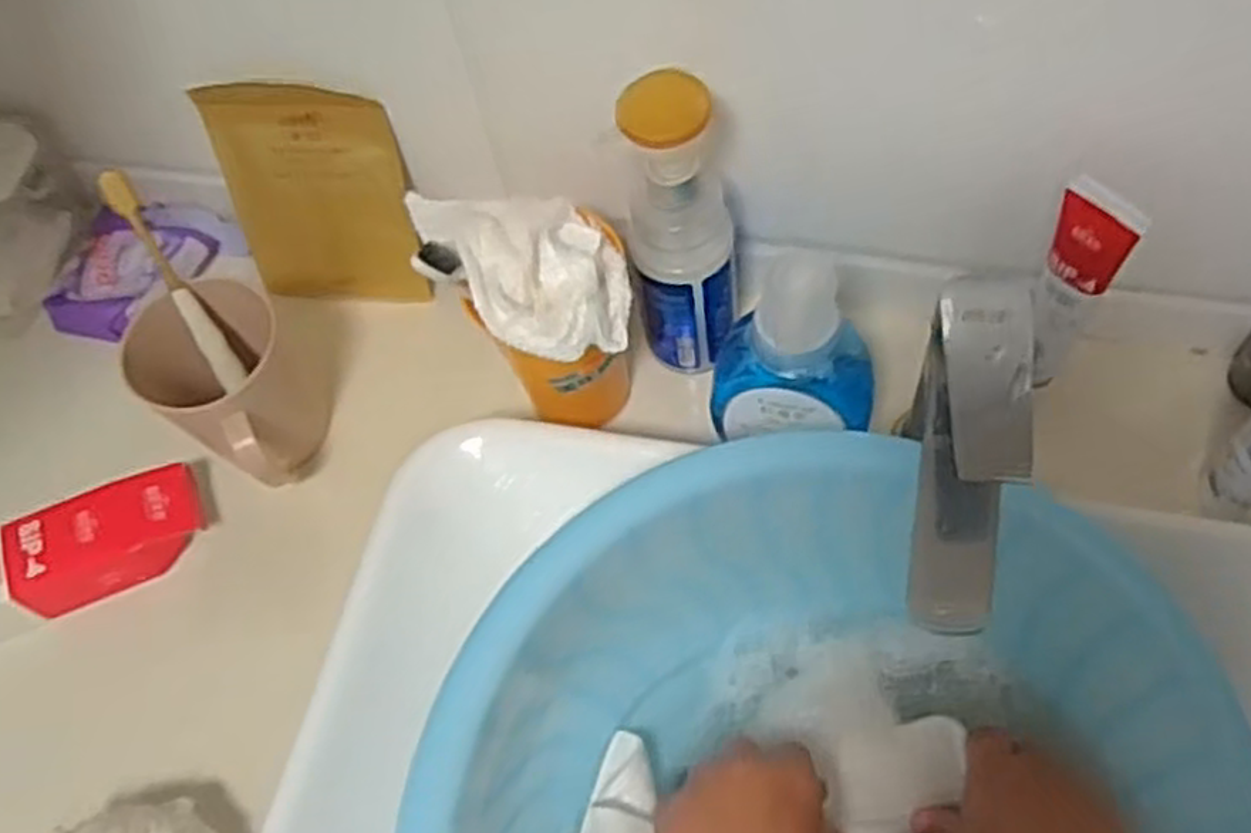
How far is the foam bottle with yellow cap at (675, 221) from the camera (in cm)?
54.6
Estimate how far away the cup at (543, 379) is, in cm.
55.9
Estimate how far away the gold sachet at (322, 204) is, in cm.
61.5
